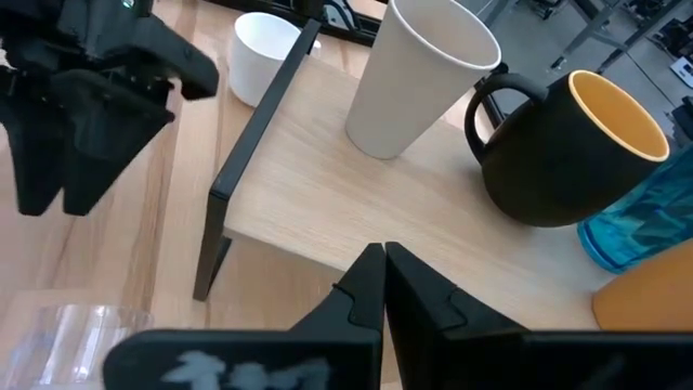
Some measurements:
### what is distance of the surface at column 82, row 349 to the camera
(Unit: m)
0.263 m.

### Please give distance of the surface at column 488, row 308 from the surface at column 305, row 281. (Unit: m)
0.311 m.

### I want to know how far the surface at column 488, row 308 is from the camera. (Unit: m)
0.065 m.

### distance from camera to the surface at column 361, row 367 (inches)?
1.4 in.

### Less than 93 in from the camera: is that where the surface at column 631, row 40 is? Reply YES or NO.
NO.

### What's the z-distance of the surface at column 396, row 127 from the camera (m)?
0.250 m.

